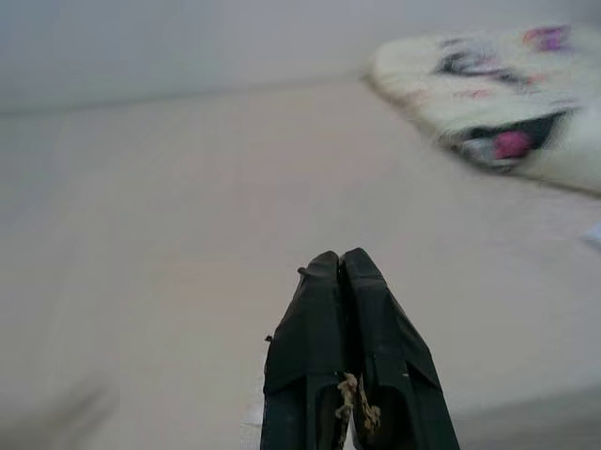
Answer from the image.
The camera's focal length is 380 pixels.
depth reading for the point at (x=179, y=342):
42 cm.
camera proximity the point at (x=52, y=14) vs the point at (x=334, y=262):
The point at (x=334, y=262).
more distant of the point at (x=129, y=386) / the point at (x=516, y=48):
The point at (x=516, y=48).
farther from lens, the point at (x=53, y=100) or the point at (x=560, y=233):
The point at (x=53, y=100).
